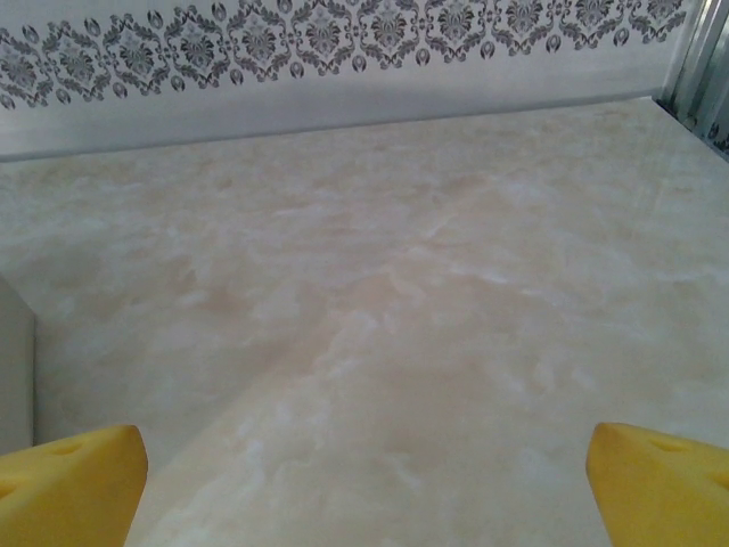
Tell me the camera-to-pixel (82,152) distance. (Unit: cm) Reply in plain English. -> It's roughly 48.0 centimeters from the lens.
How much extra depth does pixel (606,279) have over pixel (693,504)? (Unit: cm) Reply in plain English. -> I'd say 17.4 centimeters.
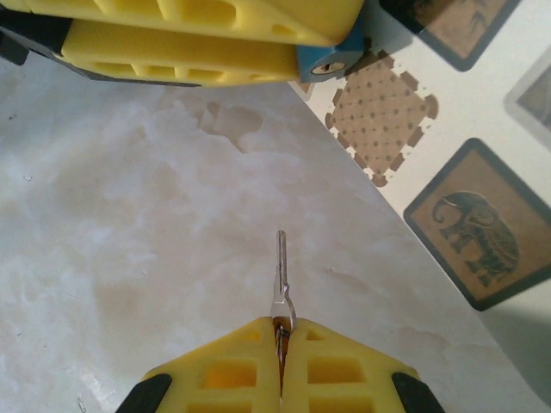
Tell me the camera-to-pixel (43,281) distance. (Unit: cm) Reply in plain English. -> It's roughly 17.4 centimeters from the lens.
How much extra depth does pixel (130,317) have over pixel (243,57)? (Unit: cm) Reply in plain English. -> I'd say 7.4 centimeters.
